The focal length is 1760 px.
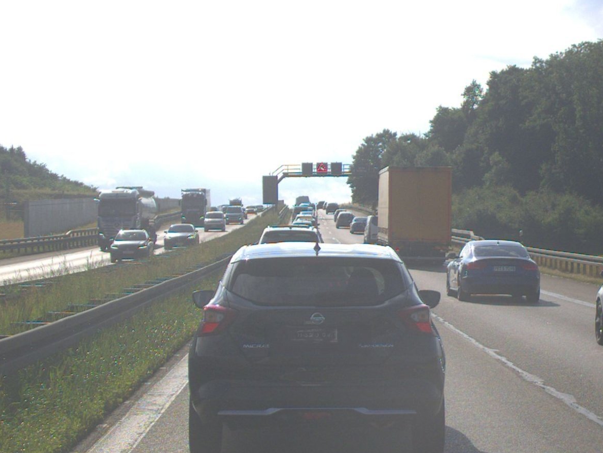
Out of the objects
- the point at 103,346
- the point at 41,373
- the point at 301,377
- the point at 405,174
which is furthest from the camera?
the point at 405,174

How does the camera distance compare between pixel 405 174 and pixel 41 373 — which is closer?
pixel 41 373

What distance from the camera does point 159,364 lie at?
749 inches

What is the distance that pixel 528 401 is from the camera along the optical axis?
1637 centimetres

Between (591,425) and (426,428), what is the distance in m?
3.24

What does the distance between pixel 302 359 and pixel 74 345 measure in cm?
551

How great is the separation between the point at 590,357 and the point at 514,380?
3.64 m

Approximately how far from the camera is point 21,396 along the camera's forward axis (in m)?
13.3

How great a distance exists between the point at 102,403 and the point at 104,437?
0.75 meters

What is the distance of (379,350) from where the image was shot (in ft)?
37.0

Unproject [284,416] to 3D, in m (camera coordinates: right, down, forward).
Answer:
(-0.11, 1.20, 11.27)

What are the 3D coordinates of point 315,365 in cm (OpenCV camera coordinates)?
(9, 89, 1135)

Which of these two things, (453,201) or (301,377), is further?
(453,201)

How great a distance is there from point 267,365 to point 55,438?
1.72 m

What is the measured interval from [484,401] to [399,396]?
511cm

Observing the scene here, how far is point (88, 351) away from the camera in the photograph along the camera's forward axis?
16790 mm

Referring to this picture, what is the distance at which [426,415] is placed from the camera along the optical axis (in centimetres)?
1137

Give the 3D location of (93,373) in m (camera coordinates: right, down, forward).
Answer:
(-1.82, 1.28, 15.53)

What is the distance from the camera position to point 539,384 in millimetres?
18075

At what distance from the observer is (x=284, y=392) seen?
11.3 metres

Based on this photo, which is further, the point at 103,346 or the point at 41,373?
the point at 103,346

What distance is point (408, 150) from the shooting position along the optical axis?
70587 millimetres

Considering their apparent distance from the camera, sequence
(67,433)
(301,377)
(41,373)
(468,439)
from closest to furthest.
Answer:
1. (301,377)
2. (67,433)
3. (468,439)
4. (41,373)
